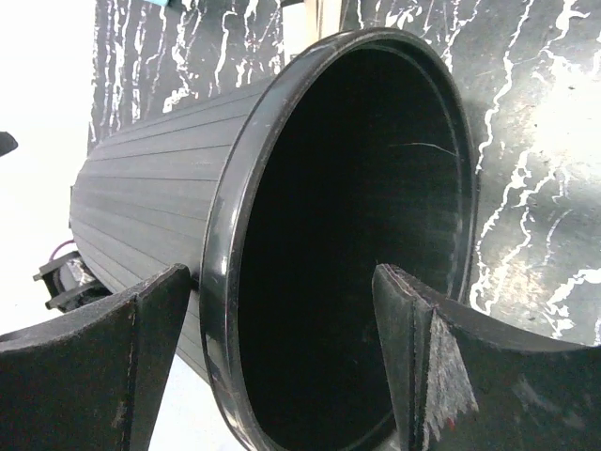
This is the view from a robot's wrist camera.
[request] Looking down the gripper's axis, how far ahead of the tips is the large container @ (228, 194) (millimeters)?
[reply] Looks like 7 mm.
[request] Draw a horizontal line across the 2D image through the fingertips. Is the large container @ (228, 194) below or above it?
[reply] The large container @ (228, 194) appears above the fingertips in the 2D image.
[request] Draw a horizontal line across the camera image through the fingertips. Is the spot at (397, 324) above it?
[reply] No.
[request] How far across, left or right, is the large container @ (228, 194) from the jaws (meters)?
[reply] From here, 0.016 m left.
